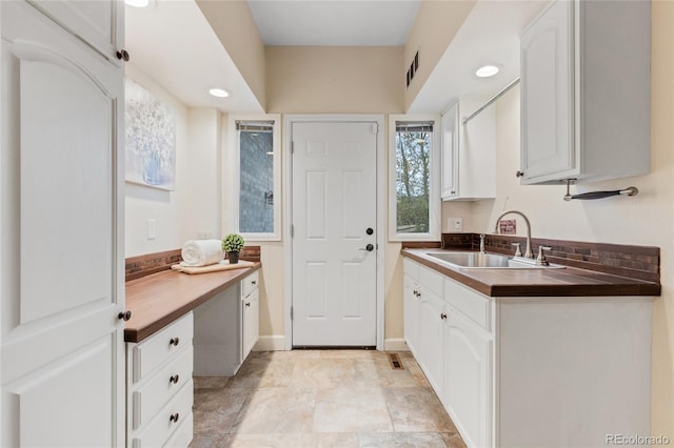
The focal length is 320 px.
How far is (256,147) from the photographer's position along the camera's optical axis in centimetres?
288

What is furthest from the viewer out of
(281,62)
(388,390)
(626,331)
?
(281,62)

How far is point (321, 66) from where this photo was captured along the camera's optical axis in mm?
2842

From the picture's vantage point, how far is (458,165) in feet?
8.12

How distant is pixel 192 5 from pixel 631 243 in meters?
2.10

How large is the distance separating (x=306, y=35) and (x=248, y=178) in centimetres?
132

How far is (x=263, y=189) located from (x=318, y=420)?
187 centimetres

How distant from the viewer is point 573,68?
1188mm

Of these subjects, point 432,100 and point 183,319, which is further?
point 432,100

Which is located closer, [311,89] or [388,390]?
[388,390]

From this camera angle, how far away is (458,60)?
1.87m

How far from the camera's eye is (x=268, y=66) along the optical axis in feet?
9.28

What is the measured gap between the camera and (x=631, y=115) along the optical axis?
3.84ft

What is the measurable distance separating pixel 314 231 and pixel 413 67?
5.17 ft

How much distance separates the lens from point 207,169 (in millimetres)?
2693

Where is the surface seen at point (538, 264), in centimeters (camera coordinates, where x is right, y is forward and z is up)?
(110, 173, -22)

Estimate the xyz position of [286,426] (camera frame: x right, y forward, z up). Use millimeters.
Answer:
(-283, 1788, -1146)

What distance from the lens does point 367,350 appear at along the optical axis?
111 inches

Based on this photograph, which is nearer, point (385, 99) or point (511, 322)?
point (511, 322)

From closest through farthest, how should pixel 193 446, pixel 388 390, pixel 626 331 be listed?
pixel 626 331 → pixel 193 446 → pixel 388 390

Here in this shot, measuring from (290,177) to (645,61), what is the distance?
2.27 m

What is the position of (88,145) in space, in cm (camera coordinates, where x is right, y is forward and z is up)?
(-66, 84, 21)

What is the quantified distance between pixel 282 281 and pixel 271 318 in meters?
0.35
